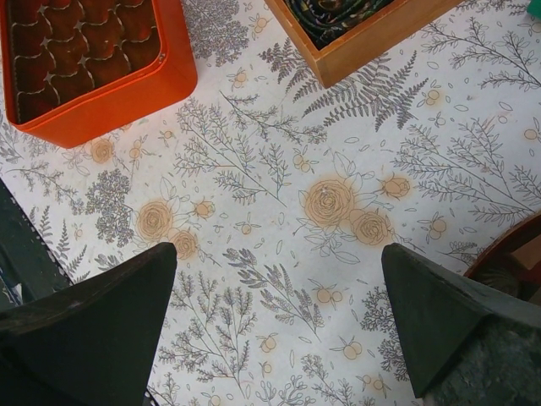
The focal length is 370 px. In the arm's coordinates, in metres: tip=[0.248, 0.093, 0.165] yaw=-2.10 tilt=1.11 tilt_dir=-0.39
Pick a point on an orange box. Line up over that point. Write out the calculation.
Orange box: pixel (161, 84)
Spot straight below the gripper: (335, 268)
Offset right in the picture ≈ -0.149 m
Offset up in the picture ≈ 0.171 m
Picture right, in the arm's axes = (cos(yaw), sin(yaw)) = (cos(-2.10), sin(-2.10)) = (-0.505, -0.863)
Picture up, in the arm's axes = (-sin(yaw), cos(yaw)) = (0.863, -0.505)
Move = offset right × picture right + offset up × picture up = -0.149 × (-0.505, -0.863) + 0.171 × (0.863, -0.505) = (0.223, 0.042) m
Target = tip + move = (0.248, 0.093) + (0.223, 0.042) = (0.471, 0.135) m
Distance to move = √(0.223² + 0.042²) = 0.227 m
Lined up already (within 0.02 m)? 0.227 ≥ 0.02, so no
